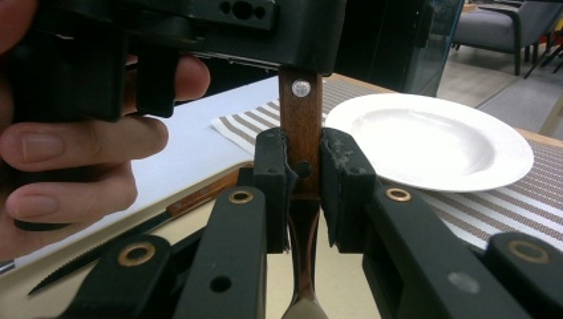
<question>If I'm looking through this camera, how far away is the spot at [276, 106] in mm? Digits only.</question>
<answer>460</answer>
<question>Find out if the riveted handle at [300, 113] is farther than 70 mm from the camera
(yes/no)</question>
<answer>yes</answer>
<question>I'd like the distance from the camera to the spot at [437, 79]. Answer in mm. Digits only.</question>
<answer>1932</answer>
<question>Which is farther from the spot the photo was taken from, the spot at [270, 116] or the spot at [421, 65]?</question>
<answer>spot at [421, 65]</answer>
